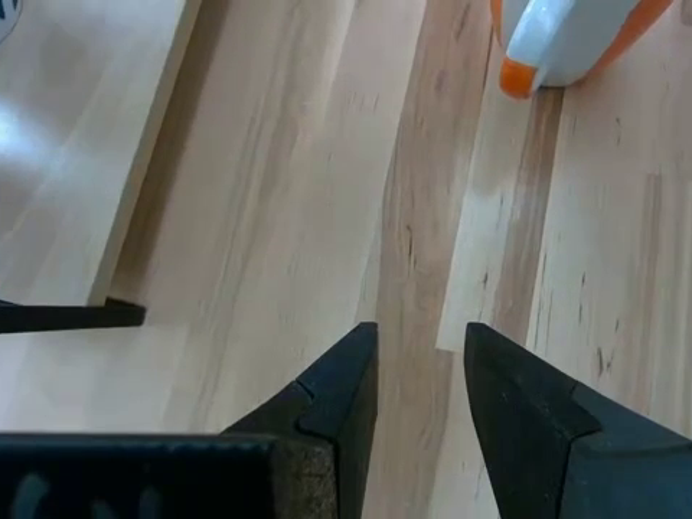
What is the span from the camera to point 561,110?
249 mm

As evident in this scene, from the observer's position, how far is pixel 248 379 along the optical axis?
24.8cm

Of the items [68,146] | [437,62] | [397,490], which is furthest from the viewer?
[437,62]

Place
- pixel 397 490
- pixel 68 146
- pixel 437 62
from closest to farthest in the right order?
pixel 397 490 → pixel 68 146 → pixel 437 62

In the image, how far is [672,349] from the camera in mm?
213

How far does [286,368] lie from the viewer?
0.805ft

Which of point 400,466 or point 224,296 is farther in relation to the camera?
point 224,296

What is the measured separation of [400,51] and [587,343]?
0.19m

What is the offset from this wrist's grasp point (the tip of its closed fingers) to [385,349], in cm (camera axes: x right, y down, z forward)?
(0.1, 2.6, 13.0)

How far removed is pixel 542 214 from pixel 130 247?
0.23 m

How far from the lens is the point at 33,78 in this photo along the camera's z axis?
0.841ft

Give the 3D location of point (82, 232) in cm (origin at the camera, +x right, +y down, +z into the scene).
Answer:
(-12.4, -1.3, 23.2)

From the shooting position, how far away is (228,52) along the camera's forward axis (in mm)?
294

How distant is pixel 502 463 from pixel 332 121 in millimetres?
226

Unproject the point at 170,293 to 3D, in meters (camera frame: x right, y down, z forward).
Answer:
(-0.096, 0.019, 0.266)

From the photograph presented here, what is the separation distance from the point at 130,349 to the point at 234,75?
6.69 inches

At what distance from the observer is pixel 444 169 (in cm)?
25.4

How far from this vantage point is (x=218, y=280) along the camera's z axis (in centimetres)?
26.3

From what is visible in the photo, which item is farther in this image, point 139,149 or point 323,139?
point 323,139

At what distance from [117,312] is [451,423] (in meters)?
0.18

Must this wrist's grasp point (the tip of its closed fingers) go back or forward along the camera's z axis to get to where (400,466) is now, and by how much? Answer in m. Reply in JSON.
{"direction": "forward", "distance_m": 0.117}

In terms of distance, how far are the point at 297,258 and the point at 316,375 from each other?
0.18 meters

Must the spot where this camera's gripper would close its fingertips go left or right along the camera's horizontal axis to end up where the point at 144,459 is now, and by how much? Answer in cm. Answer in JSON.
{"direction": "left", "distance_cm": 3.4}

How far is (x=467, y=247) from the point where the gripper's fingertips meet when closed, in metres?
0.14

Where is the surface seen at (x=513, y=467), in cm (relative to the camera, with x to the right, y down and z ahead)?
(2.8, 3.5, 7.5)

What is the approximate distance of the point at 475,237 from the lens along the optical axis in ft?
0.80
